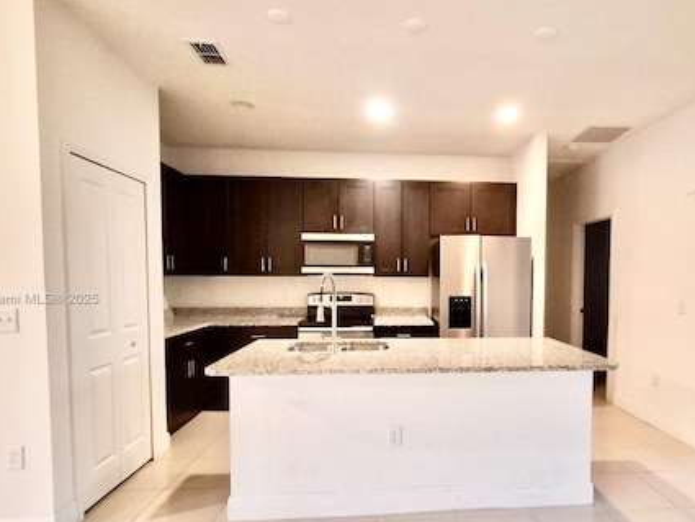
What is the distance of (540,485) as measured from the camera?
2525 millimetres

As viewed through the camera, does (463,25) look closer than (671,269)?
Yes

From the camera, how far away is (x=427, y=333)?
4.55 metres

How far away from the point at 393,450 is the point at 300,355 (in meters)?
0.75

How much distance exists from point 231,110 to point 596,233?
4.11 m

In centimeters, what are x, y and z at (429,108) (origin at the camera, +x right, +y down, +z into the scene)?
(69, -122, 387)

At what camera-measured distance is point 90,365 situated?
2.89 meters

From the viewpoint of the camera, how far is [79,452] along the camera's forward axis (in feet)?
8.97

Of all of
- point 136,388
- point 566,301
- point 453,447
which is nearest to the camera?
point 453,447

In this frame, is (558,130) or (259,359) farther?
(558,130)

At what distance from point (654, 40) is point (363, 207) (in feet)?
9.94

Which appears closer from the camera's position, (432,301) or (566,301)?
(432,301)

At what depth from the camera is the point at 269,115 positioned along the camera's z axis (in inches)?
166

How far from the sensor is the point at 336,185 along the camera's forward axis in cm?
512

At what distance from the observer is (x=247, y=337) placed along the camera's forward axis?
4770mm

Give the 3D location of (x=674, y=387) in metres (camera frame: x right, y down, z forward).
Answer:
(2.71, 1.04, 3.50)

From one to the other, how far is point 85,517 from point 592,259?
5.27m

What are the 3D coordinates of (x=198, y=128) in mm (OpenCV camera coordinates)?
(-1320, -1189, 4682)

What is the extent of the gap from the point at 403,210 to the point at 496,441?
117 inches

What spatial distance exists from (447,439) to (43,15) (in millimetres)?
2966

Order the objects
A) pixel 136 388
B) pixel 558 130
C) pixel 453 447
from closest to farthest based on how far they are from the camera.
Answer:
1. pixel 453 447
2. pixel 136 388
3. pixel 558 130

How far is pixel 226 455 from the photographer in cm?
356

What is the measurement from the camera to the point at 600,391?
5.02 m
